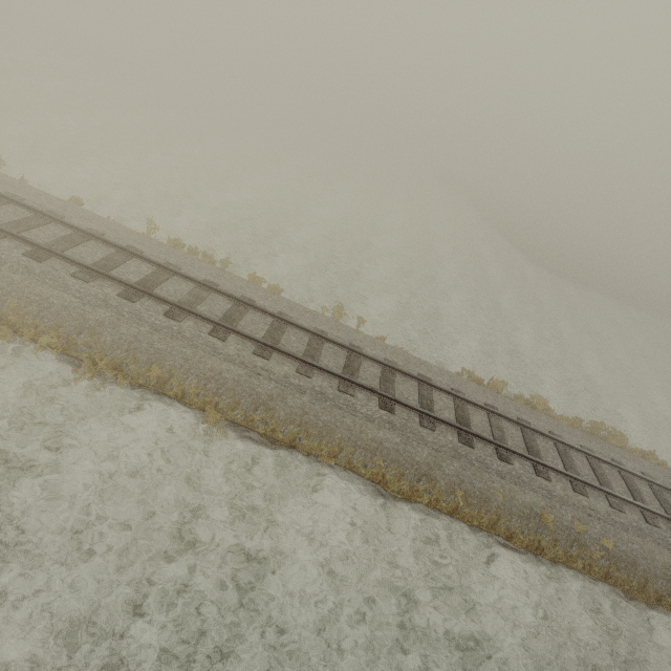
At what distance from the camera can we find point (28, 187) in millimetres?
12359

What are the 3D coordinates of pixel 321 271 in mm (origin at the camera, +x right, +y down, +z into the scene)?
(-749, -3411, 17750)

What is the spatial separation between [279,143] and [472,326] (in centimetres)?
2959

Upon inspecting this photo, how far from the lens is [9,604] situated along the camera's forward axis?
5.45 metres

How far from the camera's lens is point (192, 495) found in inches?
300

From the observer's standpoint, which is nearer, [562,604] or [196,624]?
[196,624]

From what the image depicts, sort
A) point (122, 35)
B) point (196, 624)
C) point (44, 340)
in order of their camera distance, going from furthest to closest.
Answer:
point (122, 35)
point (44, 340)
point (196, 624)

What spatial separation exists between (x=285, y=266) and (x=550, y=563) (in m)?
15.0

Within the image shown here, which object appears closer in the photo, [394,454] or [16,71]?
[394,454]

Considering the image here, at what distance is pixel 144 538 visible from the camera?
6.73 metres

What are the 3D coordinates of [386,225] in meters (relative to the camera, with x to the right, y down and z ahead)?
(4.23, -9.12, 27.92)

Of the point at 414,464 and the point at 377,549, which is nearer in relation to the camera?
the point at 377,549

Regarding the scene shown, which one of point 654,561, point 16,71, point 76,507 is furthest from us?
point 16,71

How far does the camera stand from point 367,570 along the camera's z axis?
7793 mm

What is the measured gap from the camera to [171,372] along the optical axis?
8977 mm

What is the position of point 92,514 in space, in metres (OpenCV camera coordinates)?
(-4.85, 3.58, 6.71)

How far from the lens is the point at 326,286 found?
16.7 metres

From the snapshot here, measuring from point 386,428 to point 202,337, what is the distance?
613 centimetres

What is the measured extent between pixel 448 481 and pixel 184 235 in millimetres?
14714

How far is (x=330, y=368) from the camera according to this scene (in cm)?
1099
